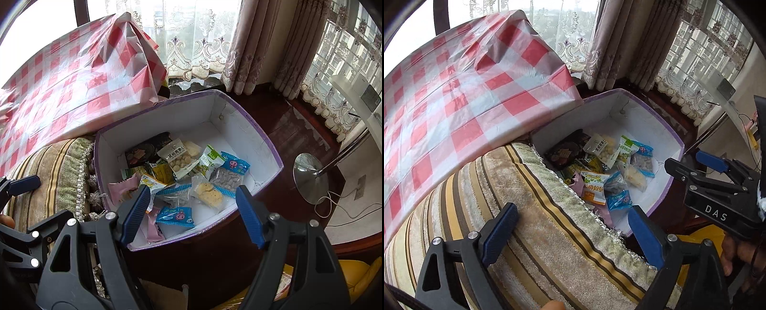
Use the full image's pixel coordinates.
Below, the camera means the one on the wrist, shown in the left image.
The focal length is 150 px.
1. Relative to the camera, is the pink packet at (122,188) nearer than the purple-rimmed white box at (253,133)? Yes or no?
Yes
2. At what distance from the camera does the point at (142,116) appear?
It's about 30.0 centimeters away.
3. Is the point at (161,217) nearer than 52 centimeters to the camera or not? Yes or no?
Yes
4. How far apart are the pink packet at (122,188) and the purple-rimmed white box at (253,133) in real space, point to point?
The distance is about 28.8 centimeters.
